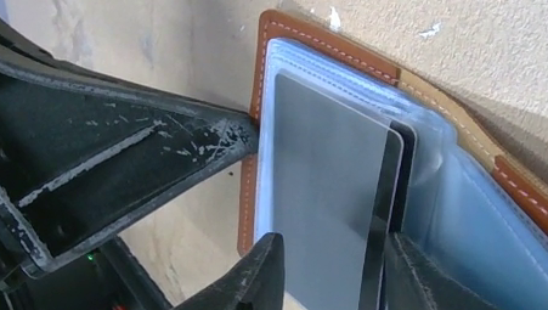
The spot at pixel 350,173 sits 154 mm from the camera.
The spot at pixel 226,182 sits 247 mm from the camera.
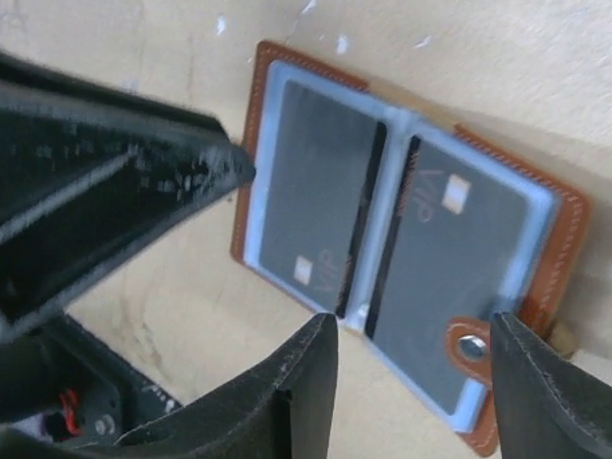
The spot at pixel 251,357 sits 312 mm from the camera.
The spot at pixel 487,435 sits 188 mm from the camera.
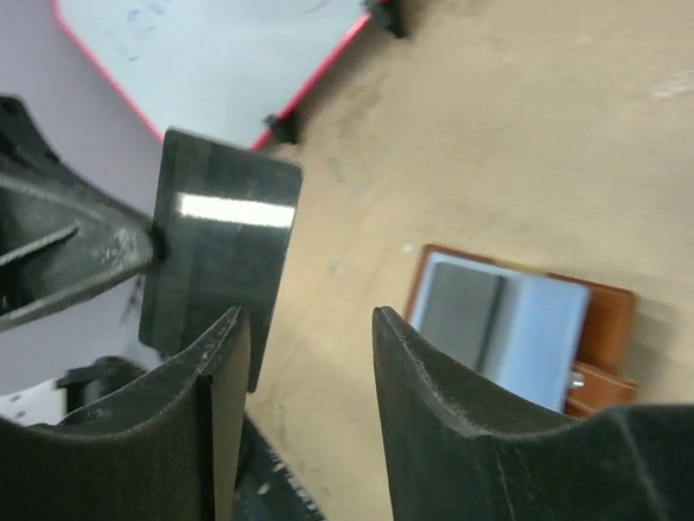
The spot at pixel 365,510 sits 384 mm from the camera.
The spot at pixel 157,374 sits 93 mm from the camera.
